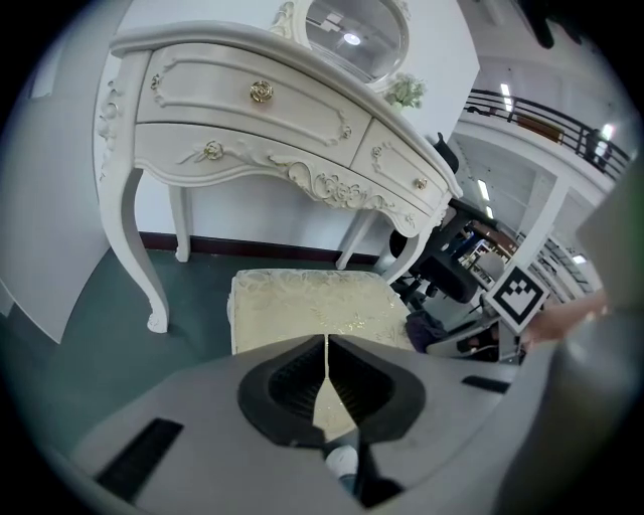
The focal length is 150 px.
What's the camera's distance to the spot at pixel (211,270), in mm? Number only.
659

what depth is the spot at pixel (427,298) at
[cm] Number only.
115.2

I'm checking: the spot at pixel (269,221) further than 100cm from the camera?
No

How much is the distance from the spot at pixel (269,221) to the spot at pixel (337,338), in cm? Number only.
76.8

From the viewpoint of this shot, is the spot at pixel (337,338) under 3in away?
No

